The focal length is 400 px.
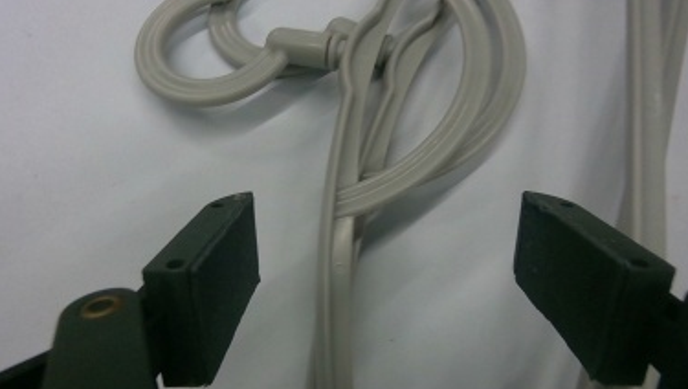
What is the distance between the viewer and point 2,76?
6.34 inches

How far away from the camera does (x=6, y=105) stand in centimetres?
15.6

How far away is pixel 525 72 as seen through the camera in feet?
0.555

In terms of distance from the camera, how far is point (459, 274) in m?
0.136

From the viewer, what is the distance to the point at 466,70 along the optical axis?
141 millimetres

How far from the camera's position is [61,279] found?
13.2cm

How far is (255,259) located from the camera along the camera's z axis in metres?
0.097

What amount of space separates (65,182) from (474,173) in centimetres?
15.0

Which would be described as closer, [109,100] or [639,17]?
[109,100]

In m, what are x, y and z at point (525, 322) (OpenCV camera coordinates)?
(0.061, 0.042, 0.131)

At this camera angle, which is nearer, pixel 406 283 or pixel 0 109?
pixel 406 283

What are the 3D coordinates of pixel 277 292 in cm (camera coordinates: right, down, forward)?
(-2.2, 3.2, 13.2)

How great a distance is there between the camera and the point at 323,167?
0.490 ft

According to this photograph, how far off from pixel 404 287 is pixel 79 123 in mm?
136

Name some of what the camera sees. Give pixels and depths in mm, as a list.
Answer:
- hooks (233, 44): 167 mm

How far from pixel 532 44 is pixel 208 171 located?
150mm

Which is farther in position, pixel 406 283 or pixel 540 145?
pixel 540 145

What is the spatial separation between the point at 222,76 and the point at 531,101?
0.412 feet
